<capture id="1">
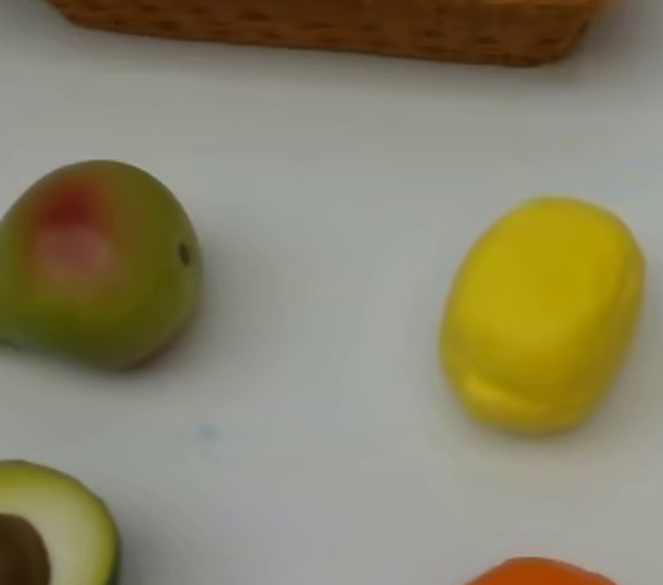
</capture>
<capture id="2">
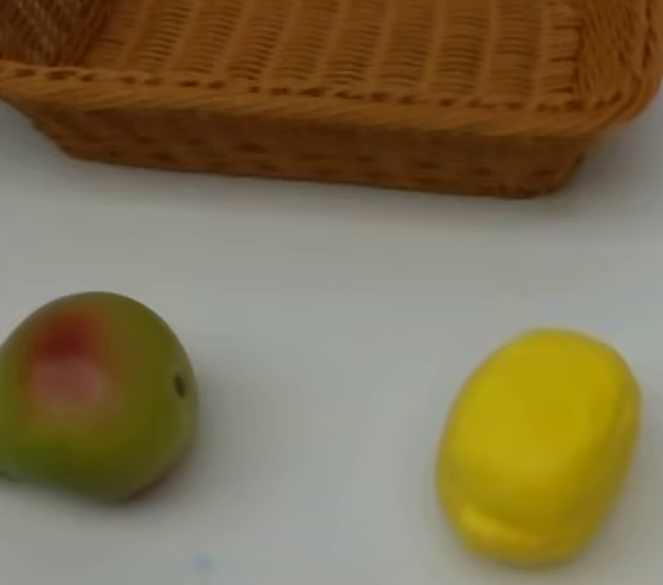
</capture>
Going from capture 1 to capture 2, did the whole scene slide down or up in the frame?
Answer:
down
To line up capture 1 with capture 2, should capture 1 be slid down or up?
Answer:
down
